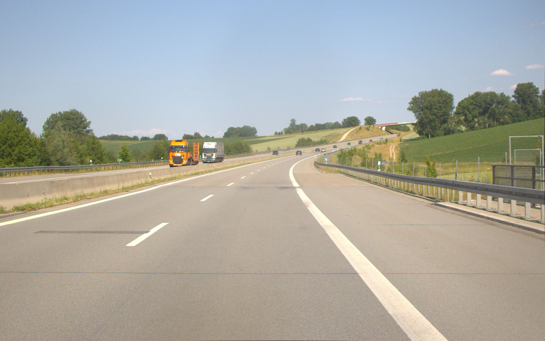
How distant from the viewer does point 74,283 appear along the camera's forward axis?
1179 cm

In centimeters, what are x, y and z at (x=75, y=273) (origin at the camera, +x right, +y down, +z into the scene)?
(-253, 137, 1258)

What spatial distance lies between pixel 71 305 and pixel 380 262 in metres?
5.50

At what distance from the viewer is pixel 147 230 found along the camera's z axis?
1994 centimetres

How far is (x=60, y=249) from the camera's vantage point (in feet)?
52.3

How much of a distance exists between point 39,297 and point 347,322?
3.59m

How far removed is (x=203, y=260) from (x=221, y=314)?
500cm

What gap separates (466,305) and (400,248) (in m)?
6.23

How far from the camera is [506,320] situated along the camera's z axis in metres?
9.22

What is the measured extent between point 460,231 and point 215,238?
550 cm

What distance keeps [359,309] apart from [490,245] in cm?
766

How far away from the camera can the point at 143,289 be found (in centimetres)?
1121

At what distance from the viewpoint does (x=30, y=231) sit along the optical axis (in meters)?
19.7

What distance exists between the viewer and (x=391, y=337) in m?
8.37

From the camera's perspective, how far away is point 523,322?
9.04 metres

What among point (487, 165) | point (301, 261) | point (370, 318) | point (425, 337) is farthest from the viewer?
point (487, 165)

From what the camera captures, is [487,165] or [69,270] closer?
[69,270]

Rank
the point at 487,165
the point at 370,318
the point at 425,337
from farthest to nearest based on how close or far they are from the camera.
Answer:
1. the point at 487,165
2. the point at 370,318
3. the point at 425,337

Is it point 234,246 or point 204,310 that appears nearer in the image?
point 204,310

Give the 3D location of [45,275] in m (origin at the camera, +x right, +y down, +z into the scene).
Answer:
(-2.89, 1.39, 12.50)

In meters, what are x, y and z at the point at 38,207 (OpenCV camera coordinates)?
(-6.63, 1.14, 27.81)

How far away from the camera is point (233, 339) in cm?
839

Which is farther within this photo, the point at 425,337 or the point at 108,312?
the point at 108,312
